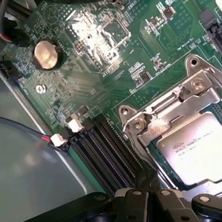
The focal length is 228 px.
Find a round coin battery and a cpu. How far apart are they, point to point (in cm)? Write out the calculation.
Round coin battery: pixel (46, 54), depth ≈ 16.4 cm
Cpu: pixel (207, 147), depth ≈ 14.4 cm
Gap across the image ≈ 12.7 cm
Depth gap = 16.4 - 14.4 = 2.0 cm
Straight-line distance = √(gap across the image² + depth gap²) = √(12.7² + 2.0²) = 12.9 cm
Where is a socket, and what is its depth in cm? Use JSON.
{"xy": [143, 127], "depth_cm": 15.5}
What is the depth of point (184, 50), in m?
0.140
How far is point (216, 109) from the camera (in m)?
0.139
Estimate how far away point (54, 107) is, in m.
0.181
